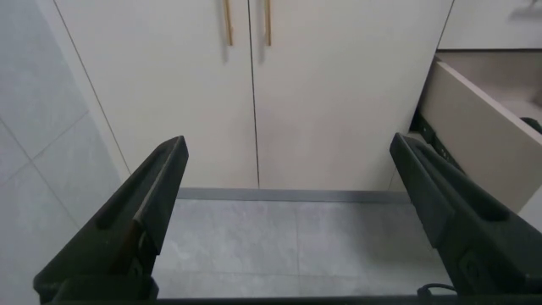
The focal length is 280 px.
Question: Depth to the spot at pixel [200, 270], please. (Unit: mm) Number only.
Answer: 813

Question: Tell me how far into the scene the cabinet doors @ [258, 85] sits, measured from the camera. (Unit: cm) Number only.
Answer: 67.4

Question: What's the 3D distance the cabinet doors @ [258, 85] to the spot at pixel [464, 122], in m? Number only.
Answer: 0.445

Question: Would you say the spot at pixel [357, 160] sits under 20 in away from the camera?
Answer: No

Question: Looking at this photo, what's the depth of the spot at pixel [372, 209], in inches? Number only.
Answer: 38.4

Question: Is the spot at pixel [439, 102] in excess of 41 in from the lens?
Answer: No

